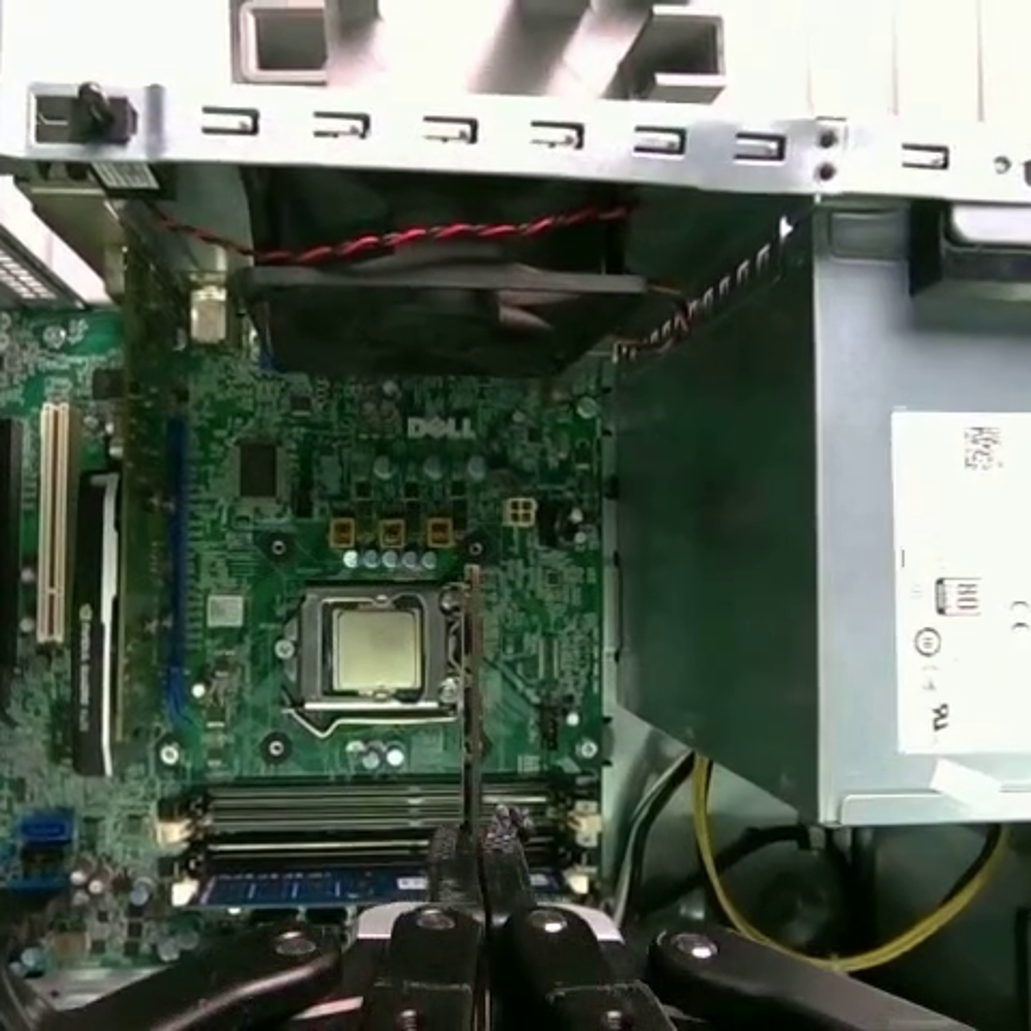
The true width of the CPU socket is 2.4 in.
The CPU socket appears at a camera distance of 12.5 in.
